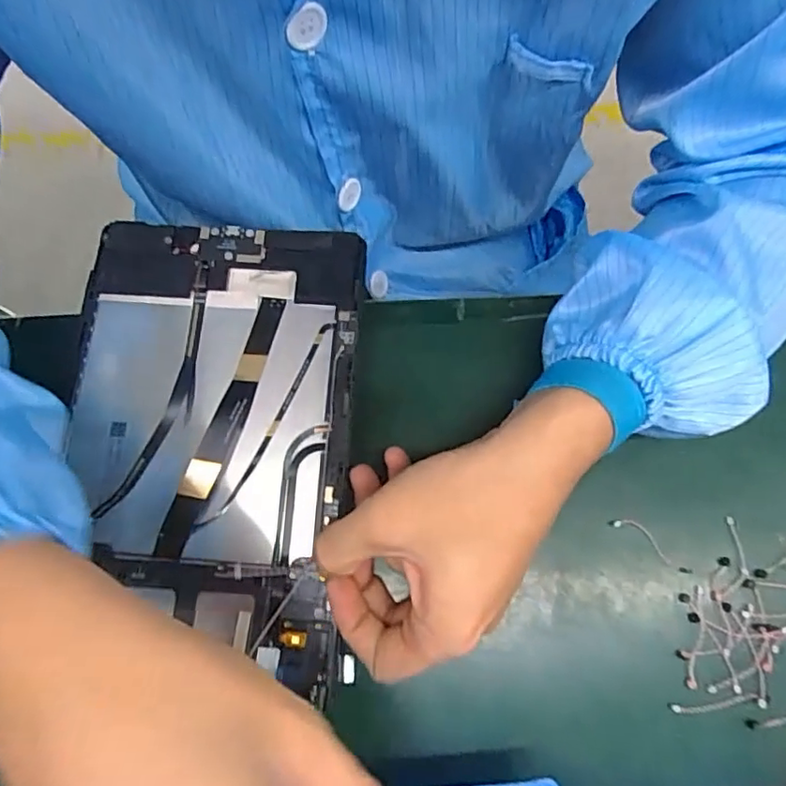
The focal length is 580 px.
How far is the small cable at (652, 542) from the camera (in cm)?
30.1
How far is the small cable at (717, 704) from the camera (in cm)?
27.6
